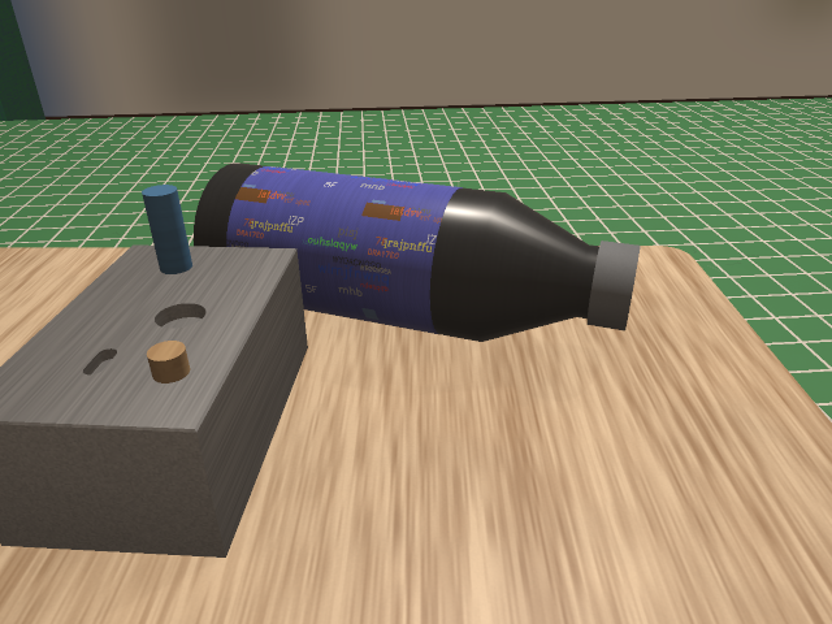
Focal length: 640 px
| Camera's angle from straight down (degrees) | 60 |
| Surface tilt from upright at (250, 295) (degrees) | 90 |
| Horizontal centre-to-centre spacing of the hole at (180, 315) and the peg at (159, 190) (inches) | 1.3 |
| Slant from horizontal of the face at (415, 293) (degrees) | 90 |
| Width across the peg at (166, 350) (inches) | 0.4 |
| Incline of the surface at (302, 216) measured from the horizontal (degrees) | 46 |
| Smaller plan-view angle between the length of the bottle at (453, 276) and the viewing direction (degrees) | 70 |
